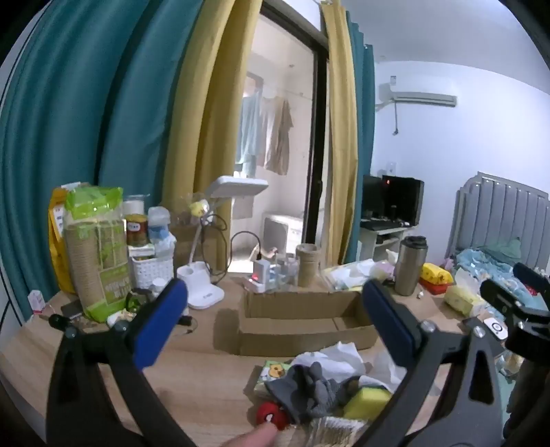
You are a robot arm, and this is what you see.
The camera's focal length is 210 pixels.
**Estimate the camera's range to point <128, 208>.**
Looks like 20.5 inches.

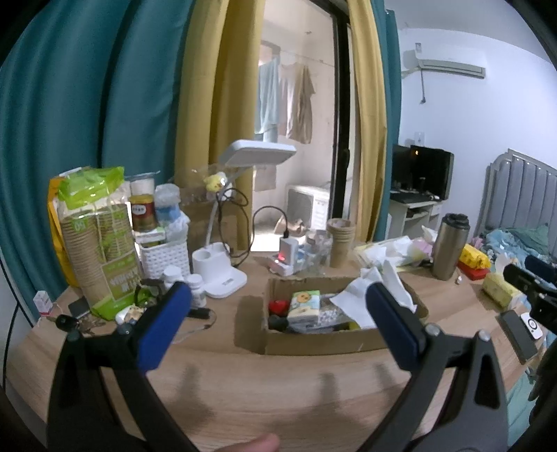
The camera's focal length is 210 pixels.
**Estimate the camera's range to point <322, 59>.**
Looks like 50.8 inches.

